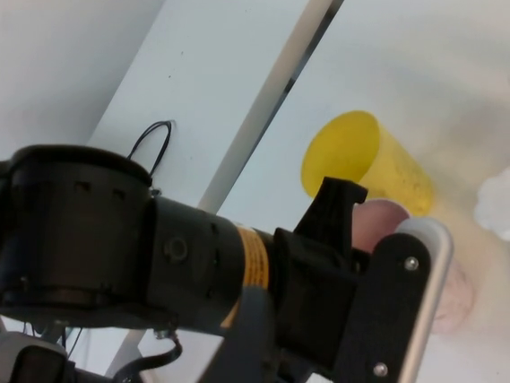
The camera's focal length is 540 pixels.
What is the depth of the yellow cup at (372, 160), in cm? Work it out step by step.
True span ≈ 9.1 cm
Edges: (307, 148), (421, 169)
Span in pixels = √((421 − 307)² + (169 − 148)²) = 116 px
Distance = focal length × true span / span in pixels = 540 × 9.1 / 116 = 42.4 cm
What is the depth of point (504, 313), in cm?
36.0
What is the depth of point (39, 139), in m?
1.398
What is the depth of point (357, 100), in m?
0.571
